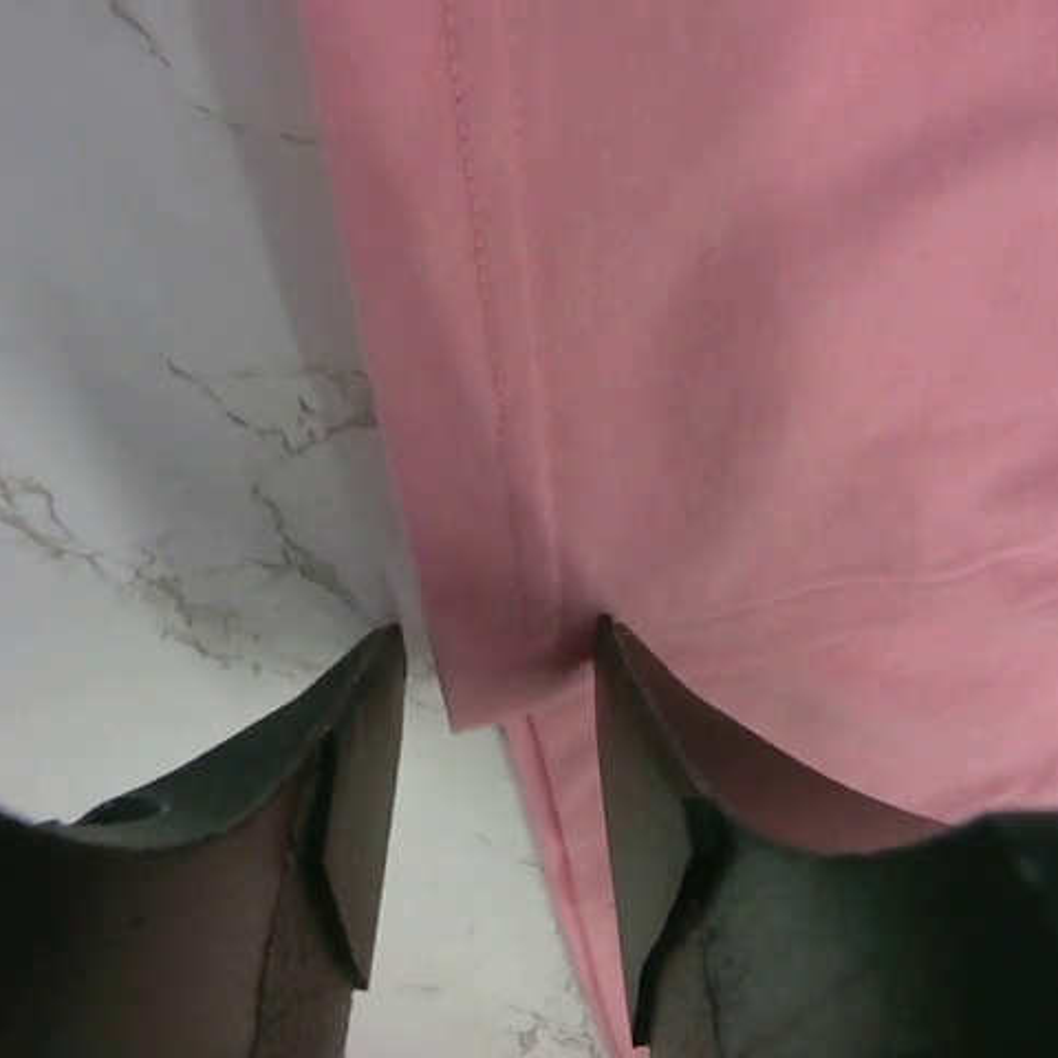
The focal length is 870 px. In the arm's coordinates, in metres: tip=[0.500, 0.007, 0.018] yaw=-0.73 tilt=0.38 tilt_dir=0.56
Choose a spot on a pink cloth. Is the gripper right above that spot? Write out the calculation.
Pink cloth: pixel (779, 318)
Where the gripper would land: (493, 633)
Gap right in the picture ≈ 0.045 m
Gap up in the picture ≈ 0.053 m
Picture right, in the arm's axes = (cos(yaw), sin(yaw)) = (cos(-0.73), sin(-0.73)) = (0.745, -0.667)
Picture up, in the arm's axes = (-sin(yaw), cos(yaw)) = (0.667, 0.745)
Move = gap right × picture right + gap up × picture up = 0.045 × (0.745, -0.667) + 0.053 × (0.667, 0.745) = (0.069, 0.009) m
New position = tip + move = (0.500, 0.007) + (0.069, 0.009) = (0.569, 0.016) m
Length of the move = √(0.069² + 0.009²) = 0.070 m
Lined up (within 0.02 m)? 0.070 ≥ 0.02, so no
